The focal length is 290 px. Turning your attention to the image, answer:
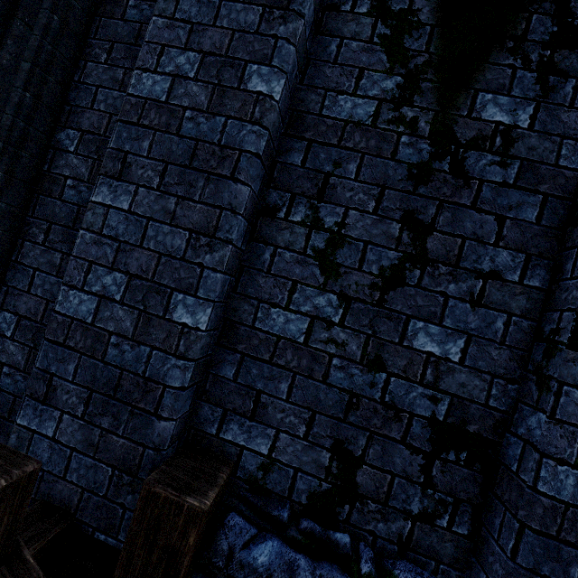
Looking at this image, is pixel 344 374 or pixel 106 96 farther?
pixel 106 96

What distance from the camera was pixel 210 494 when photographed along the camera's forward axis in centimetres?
156

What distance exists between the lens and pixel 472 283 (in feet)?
5.95

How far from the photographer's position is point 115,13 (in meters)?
2.29

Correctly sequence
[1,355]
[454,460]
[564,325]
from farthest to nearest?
[1,355] → [454,460] → [564,325]

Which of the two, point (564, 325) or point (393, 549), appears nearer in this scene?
point (564, 325)

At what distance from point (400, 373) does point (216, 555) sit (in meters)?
1.51

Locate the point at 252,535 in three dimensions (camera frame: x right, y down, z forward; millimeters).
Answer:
(-217, 1459, 1713)

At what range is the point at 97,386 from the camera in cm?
178

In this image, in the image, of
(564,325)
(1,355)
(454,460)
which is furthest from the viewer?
(1,355)

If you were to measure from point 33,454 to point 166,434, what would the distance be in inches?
34.5

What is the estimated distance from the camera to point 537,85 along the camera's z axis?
1.85 meters

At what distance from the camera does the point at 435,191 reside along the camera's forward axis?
1882 millimetres

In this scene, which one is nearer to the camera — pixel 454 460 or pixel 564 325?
pixel 564 325

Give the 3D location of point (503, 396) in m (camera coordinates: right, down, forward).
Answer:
(1.30, 0.65, 1.75)

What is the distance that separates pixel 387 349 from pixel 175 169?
5.79ft

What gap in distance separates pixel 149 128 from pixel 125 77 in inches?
31.8

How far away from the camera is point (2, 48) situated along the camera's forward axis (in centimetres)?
278

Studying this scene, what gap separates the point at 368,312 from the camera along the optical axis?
1.88m

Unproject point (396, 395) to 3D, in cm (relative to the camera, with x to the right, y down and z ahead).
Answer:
(68, 67, 183)

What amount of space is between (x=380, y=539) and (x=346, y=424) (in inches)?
27.7

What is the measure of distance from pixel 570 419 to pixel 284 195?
6.63 ft

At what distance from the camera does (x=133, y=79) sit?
1.90 m
